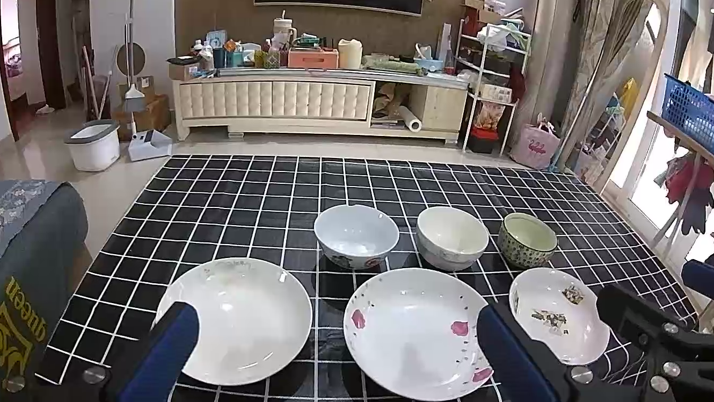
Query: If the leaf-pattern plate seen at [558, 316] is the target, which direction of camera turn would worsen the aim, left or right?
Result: Left
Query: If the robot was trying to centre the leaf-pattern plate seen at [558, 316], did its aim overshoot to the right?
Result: No
